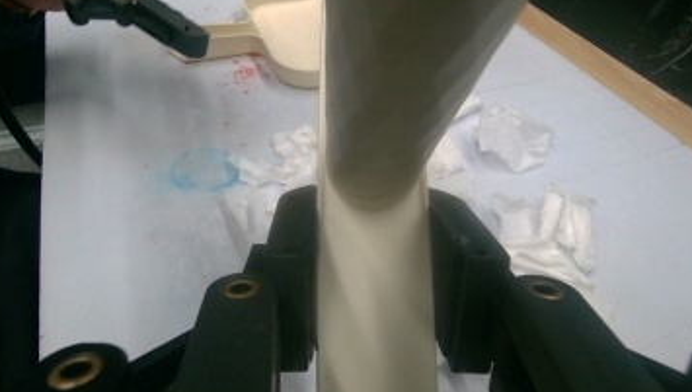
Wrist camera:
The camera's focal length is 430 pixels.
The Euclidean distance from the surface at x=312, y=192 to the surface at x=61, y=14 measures 18.1 in.
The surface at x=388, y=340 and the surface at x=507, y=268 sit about 1.1 in from each other.
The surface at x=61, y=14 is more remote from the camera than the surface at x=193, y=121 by 3.7 in.
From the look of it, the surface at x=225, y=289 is 2.8 in from the camera.
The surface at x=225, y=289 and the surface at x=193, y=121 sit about 11.4 in from each other.
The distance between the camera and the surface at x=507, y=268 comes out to 3.0 in.
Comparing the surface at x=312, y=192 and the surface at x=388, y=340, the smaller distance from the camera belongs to the surface at x=388, y=340.
